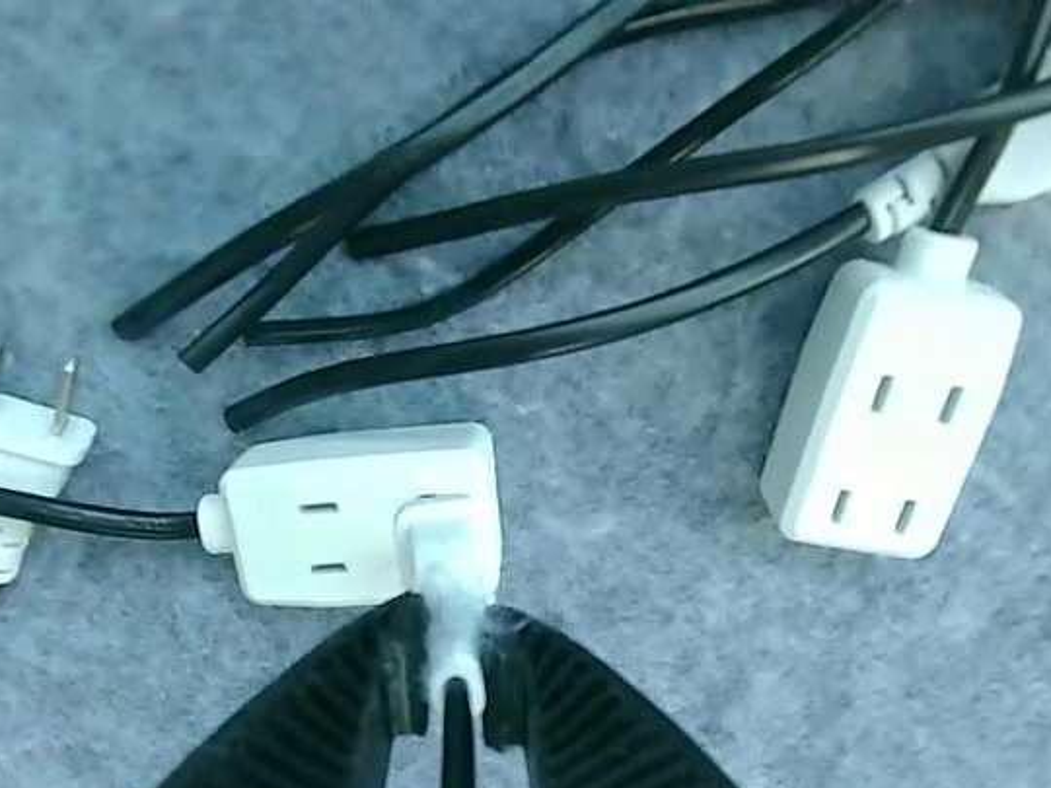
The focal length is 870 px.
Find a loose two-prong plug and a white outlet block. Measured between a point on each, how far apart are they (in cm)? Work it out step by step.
Loose two-prong plug: at (12, 438), depth ≈ 16.6 cm
White outlet block: at (314, 522), depth ≈ 16.0 cm
Difference in the image plane ≈ 6.0 cm
Depth difference = 16.6 - 16.0 = 0.6 cm
Total distance = √(difference in the image plane² + depth difference²) = √(6.0² + 0.6²) = 6.0 cm
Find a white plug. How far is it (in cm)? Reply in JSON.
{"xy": [448, 528], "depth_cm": 15.1}
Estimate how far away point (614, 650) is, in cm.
18.9
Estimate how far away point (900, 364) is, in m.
0.15
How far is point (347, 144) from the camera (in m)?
0.16
